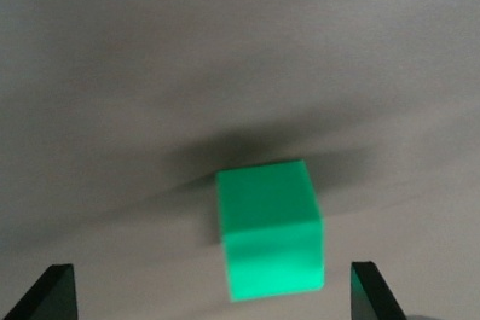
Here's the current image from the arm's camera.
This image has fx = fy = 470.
the green cube grasp width (millimeters) = 35
the green cube range from camera (millimeters) = 161
